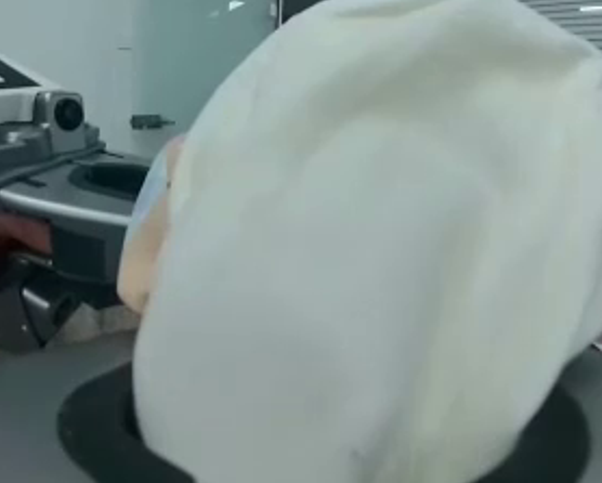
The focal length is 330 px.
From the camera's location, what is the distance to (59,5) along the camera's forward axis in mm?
1151

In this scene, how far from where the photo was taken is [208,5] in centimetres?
153.8

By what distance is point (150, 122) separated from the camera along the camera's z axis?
1.602m

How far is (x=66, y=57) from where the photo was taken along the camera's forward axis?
4.221ft
